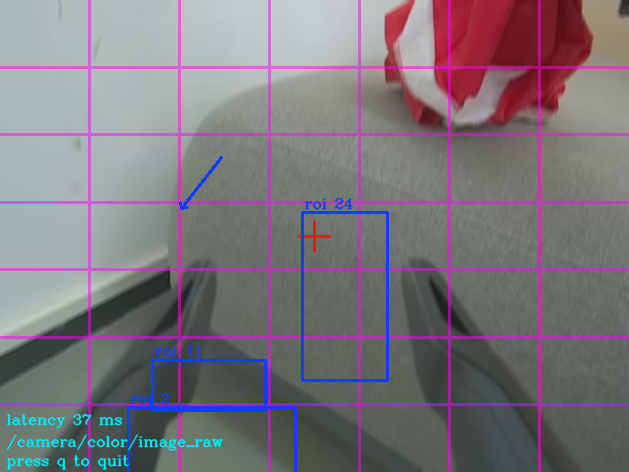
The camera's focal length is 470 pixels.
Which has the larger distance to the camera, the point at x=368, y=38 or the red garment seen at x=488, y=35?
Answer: the point at x=368, y=38
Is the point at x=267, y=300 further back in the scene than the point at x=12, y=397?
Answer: no
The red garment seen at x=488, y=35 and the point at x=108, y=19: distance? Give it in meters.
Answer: 0.351m
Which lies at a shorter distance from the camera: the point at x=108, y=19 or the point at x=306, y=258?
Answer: the point at x=306, y=258
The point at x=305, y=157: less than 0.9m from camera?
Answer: yes
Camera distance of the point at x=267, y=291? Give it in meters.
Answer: 0.415m
